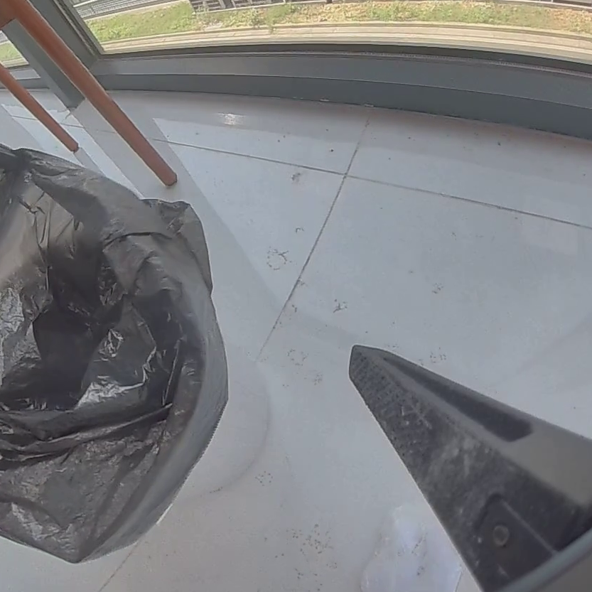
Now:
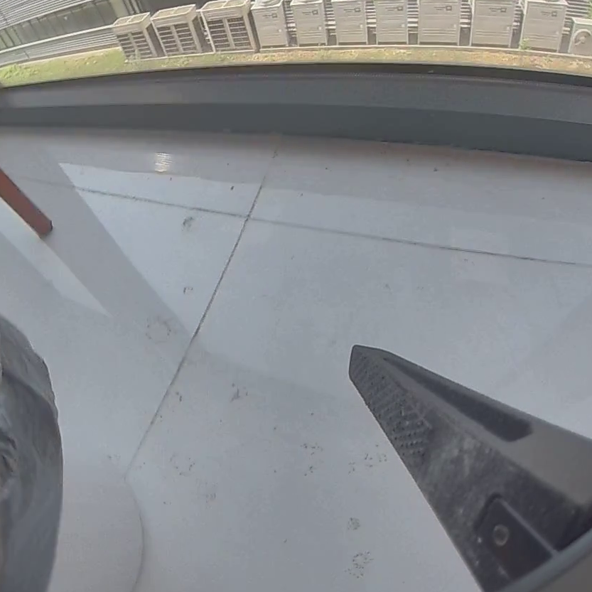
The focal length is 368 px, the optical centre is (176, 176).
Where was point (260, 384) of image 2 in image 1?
[355, 300]
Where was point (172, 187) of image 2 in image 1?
[280, 148]
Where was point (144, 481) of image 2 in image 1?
[268, 371]
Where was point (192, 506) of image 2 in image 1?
[304, 388]
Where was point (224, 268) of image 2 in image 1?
[327, 214]
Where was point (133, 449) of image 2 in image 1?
[259, 348]
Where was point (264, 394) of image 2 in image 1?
[358, 308]
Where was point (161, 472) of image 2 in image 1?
[281, 364]
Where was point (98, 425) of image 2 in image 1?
[230, 331]
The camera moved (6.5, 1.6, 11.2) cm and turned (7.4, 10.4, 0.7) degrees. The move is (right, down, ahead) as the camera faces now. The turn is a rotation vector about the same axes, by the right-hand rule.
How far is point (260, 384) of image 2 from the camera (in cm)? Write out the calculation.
Match in image 1: (355, 300)
Lens distortion: too large to triangulate
Depth: about 28.3 cm
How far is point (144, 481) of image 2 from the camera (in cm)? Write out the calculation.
Match in image 1: (268, 371)
Lens distortion: too large to triangulate
Depth: about 25.2 cm
